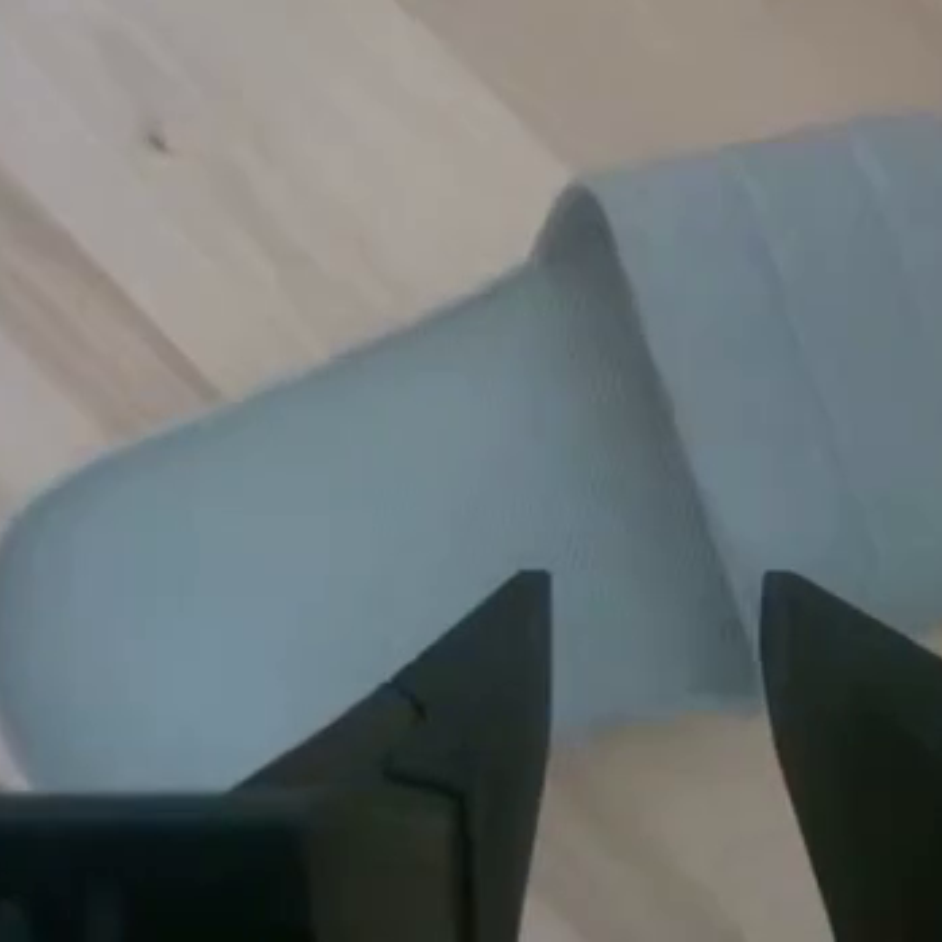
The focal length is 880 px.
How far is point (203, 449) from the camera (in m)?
0.194
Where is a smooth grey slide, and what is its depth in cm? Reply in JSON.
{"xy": [832, 363], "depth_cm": 16.6}
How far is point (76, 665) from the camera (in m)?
0.184
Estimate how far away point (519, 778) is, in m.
0.080
